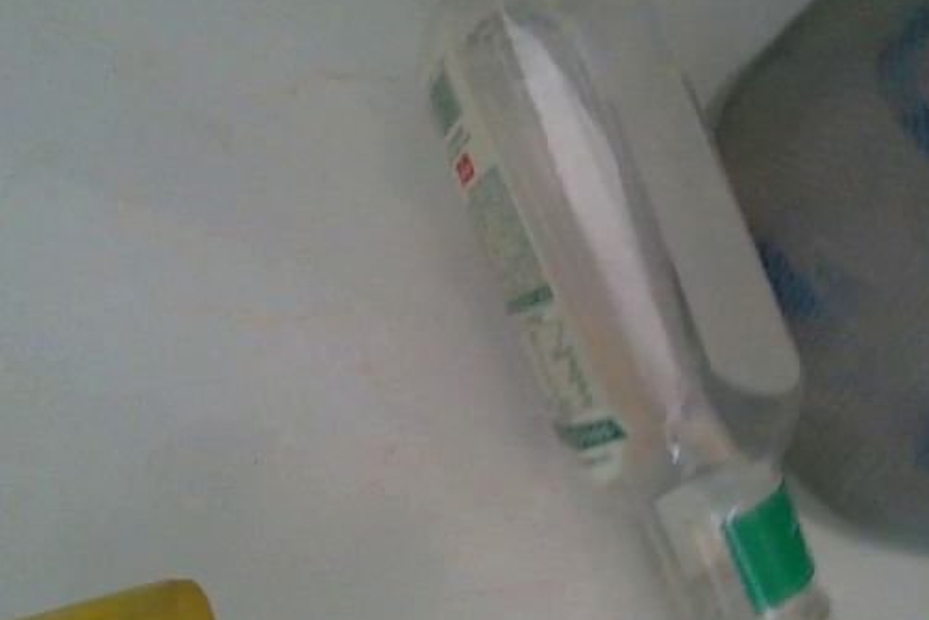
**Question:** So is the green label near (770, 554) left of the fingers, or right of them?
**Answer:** That's right.

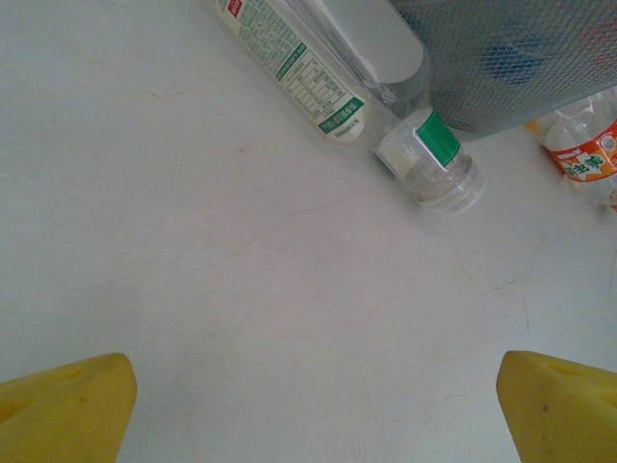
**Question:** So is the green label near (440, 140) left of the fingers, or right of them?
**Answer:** That's right.

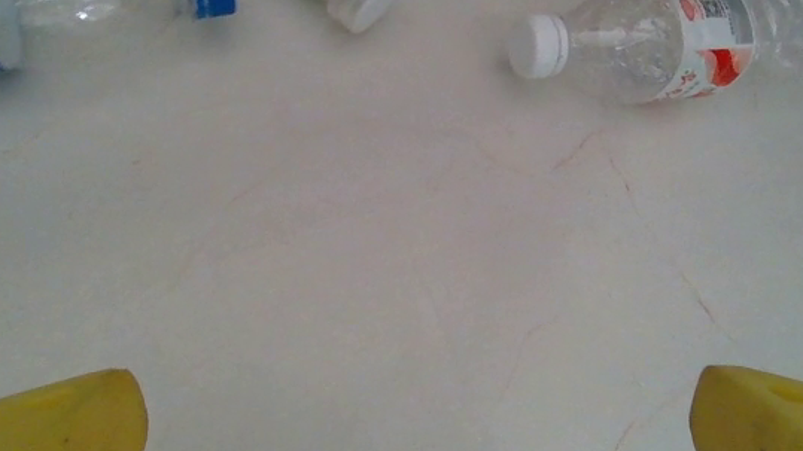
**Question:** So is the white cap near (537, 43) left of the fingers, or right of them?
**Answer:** That's right.

